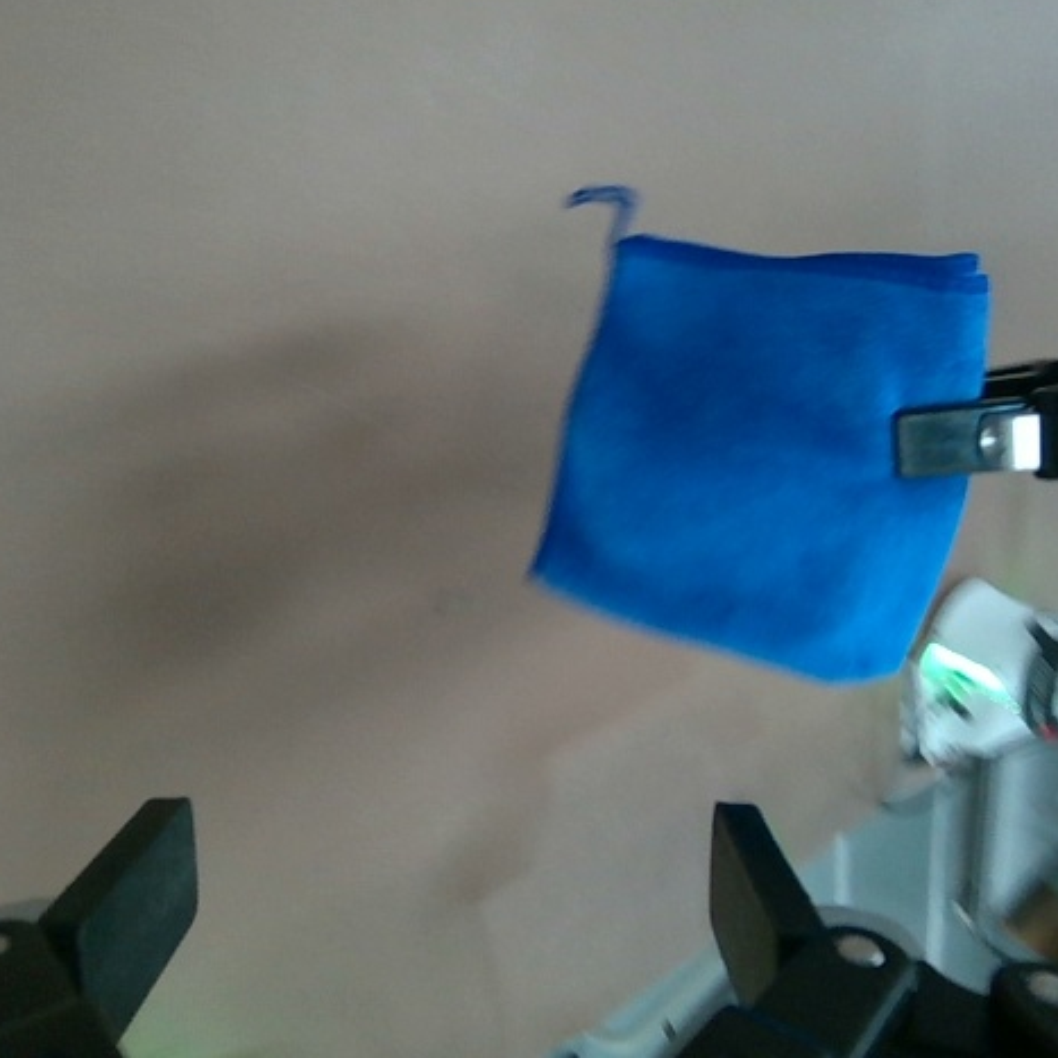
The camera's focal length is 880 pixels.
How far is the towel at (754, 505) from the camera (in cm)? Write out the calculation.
Real size: about 14.5 cm
Edge pixels: (722, 648), (811, 257)
Size in the image = sqrt((811 - 722)^2 + (648 - 257)^2) = 401 px
Distance from the camera = focal length * real size / size in the image = 880 * 14.5 / 401 = 31.8 cm
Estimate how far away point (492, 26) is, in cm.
56.1
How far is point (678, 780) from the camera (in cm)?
84.8
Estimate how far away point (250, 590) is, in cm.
56.8
